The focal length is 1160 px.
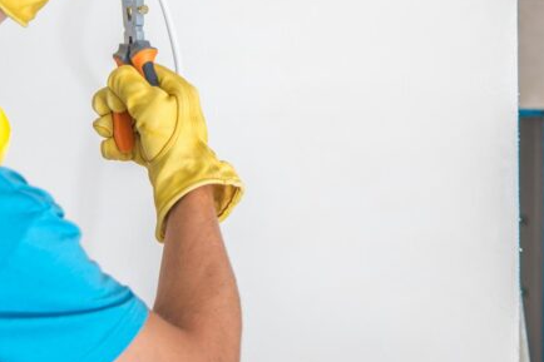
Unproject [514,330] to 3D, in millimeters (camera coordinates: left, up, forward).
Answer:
(-360, -222, 1706)

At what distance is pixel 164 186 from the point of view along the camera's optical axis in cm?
136

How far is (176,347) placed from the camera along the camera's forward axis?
1151mm

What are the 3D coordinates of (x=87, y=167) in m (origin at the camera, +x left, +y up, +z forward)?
(0.27, 0.02, 1.73)

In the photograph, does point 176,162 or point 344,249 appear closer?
point 176,162

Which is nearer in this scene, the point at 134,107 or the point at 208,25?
the point at 134,107

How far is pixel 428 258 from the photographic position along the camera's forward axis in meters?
1.71

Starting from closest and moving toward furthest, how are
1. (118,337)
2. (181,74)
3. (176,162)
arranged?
(118,337)
(176,162)
(181,74)

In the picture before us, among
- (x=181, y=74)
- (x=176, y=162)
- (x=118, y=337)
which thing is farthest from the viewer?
(x=181, y=74)

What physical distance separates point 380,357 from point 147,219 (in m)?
0.40

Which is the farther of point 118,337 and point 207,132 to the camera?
point 207,132

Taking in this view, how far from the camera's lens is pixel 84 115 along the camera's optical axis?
5.64 feet

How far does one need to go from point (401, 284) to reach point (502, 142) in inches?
10.2

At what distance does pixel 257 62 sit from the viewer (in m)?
1.71

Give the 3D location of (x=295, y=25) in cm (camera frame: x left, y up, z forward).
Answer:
(-3, 23, 171)

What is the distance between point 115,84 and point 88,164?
312 millimetres

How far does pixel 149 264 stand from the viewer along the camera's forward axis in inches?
68.4

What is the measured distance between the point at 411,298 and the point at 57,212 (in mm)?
737

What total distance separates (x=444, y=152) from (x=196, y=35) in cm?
41

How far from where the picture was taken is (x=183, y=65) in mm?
1704

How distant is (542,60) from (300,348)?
9.30 feet

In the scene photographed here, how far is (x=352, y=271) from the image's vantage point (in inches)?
67.7

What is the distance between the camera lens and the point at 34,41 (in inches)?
67.6
